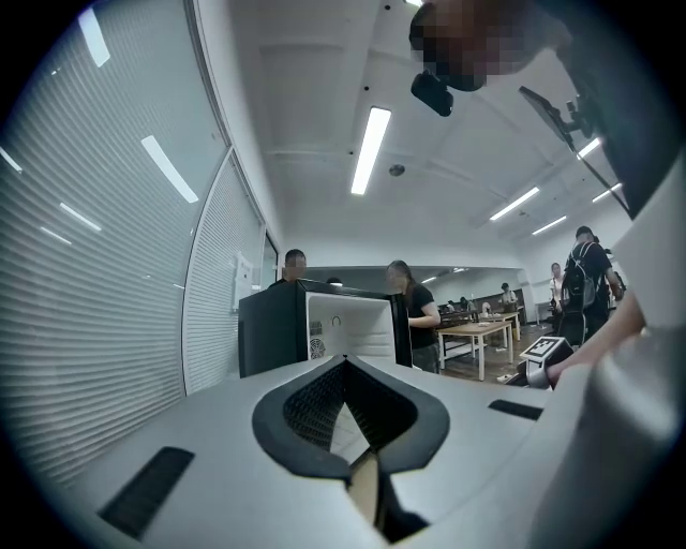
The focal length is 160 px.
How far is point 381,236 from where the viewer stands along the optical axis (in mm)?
3318

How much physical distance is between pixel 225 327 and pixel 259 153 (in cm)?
186.8

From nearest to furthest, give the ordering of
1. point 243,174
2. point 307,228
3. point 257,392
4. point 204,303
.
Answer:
point 257,392 → point 204,303 → point 243,174 → point 307,228

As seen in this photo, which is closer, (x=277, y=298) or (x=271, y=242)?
(x=277, y=298)

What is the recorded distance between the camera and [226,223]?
1.034 meters

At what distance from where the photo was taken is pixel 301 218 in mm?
3119

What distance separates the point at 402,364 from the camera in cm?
51.8

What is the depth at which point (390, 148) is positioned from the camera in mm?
2140

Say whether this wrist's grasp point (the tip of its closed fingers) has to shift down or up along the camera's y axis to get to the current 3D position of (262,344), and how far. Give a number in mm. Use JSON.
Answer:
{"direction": "down", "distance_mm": 101}

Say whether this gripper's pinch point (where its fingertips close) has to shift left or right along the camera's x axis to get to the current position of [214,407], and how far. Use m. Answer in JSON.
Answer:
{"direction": "left", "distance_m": 0.059}

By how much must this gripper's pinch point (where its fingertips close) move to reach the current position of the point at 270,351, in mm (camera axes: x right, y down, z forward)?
(-156, 100, 197)

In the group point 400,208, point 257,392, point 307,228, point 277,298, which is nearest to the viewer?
point 257,392

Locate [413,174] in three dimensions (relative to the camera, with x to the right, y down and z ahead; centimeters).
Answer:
(135.7, -196.2, 261.9)

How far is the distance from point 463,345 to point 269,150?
218.96 inches

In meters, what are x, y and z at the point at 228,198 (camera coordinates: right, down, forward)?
(-0.866, -0.608, 1.030)

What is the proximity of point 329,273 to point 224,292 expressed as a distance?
2.770m

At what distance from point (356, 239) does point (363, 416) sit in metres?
3.279

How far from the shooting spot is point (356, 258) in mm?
3170

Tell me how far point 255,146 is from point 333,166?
1.372 m

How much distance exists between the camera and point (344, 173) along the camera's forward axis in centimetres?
252.1

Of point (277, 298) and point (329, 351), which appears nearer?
point (277, 298)

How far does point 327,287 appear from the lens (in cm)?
33.8

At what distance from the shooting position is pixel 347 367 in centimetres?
9.8

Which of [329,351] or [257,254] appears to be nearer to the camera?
[329,351]

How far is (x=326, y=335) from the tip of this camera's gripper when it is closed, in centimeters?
50.4

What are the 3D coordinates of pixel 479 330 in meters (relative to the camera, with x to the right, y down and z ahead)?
(2.090, 0.805, 1.952)

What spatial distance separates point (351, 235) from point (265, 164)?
1.999 meters
